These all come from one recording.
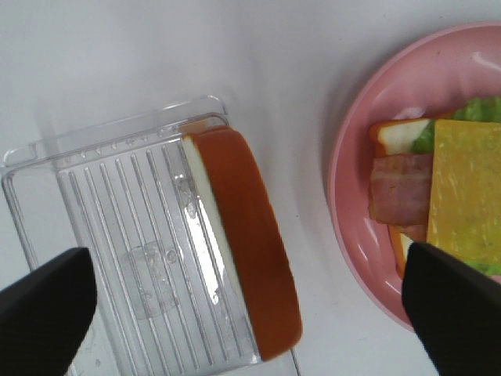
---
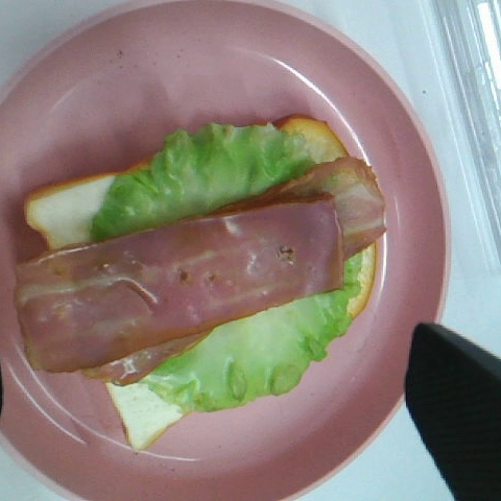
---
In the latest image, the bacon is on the left.
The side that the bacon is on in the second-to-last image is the right.
